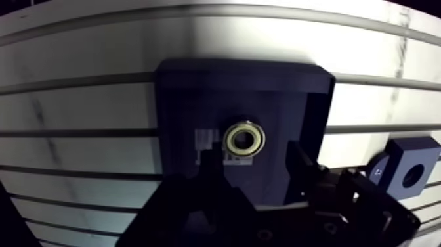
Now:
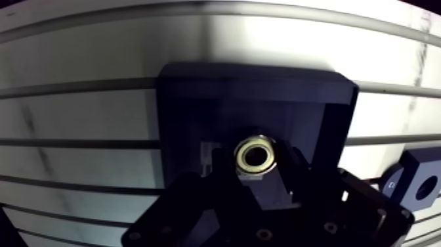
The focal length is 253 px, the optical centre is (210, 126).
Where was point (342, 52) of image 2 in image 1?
[322, 47]
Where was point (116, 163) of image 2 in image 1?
[119, 151]
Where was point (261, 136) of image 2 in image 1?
[248, 121]
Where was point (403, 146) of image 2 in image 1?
[387, 135]
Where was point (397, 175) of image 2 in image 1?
[383, 163]
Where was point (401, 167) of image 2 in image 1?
[387, 155]
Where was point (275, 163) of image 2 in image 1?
[261, 146]
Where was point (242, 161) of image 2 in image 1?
[231, 144]
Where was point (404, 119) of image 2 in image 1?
[387, 109]
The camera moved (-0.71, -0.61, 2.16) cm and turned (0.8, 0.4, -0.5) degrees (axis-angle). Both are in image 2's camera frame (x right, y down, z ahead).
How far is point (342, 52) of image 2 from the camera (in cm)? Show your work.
Same point in image 1: (322, 47)
Lens distortion: too large to triangulate
Estimated depth: about 15.8 cm
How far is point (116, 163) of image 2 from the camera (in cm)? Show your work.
Same point in image 1: (119, 151)
Lens distortion: too large to triangulate
Estimated depth: about 20.2 cm
